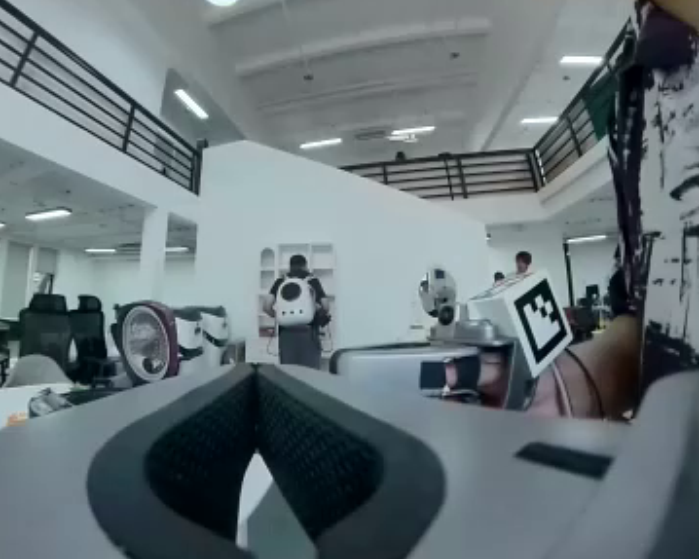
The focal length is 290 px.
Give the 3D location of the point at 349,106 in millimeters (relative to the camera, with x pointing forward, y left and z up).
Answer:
(6906, -219, 4400)

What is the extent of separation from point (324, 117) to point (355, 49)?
2382 millimetres

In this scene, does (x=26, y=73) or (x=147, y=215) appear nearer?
(x=26, y=73)

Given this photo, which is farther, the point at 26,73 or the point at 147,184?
the point at 147,184

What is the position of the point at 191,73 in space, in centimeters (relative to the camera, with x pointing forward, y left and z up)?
(367.9, 248.9, 351.2)

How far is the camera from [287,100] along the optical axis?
642.6cm

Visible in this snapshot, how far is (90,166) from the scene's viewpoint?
2.00m

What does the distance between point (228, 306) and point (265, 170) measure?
2055mm

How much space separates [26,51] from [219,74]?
4093 mm

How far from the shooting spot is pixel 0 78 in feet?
2.96

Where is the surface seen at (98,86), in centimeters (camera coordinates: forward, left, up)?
(206.3, 278.6, 220.6)

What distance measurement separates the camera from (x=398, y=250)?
3.79 m

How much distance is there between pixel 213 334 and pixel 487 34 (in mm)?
7414

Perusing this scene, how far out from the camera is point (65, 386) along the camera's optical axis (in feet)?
3.22

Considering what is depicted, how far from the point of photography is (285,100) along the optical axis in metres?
6.42

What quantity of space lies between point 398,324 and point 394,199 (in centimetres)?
155.8

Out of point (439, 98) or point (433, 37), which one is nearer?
point (433, 37)

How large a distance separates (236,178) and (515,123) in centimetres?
688.6

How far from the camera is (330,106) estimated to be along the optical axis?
682.3 cm

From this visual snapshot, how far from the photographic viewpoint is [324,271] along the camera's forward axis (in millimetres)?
3745

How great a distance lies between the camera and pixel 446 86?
6.41 m

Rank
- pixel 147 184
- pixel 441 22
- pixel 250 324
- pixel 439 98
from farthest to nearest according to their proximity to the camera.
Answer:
pixel 439 98
pixel 441 22
pixel 250 324
pixel 147 184

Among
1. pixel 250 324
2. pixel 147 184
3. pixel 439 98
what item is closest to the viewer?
pixel 147 184
